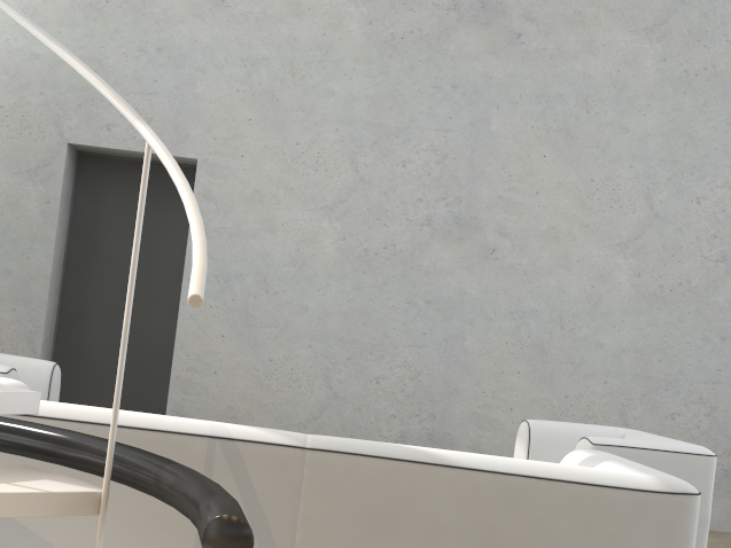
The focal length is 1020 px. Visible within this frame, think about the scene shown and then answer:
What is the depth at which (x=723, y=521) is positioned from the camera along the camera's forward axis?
7168 mm

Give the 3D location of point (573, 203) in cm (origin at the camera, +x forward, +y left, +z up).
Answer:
(717, -142, 48)

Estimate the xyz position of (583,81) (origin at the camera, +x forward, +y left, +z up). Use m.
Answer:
(7.21, -1.49, 1.32)

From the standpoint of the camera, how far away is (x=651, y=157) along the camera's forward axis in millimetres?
7232

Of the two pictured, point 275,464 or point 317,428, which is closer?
point 275,464

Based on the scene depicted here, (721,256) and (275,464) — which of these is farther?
(721,256)

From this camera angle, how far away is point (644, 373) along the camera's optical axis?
7160mm

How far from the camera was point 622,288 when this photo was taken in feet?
23.5

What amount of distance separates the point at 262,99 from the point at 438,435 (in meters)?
2.61

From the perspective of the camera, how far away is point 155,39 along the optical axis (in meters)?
6.96

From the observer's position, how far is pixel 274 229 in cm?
697

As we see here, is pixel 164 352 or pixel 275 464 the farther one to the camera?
pixel 164 352

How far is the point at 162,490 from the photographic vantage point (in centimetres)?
234

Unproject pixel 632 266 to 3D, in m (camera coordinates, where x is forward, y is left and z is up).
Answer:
(7.19, -1.83, 0.05)

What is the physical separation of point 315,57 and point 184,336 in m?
2.12

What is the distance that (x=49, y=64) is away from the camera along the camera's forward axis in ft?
22.6

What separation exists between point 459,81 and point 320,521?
14.8 feet

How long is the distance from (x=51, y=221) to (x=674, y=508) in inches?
190

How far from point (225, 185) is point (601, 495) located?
13.9 feet

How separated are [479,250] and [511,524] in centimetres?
396

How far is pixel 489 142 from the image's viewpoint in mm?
7136
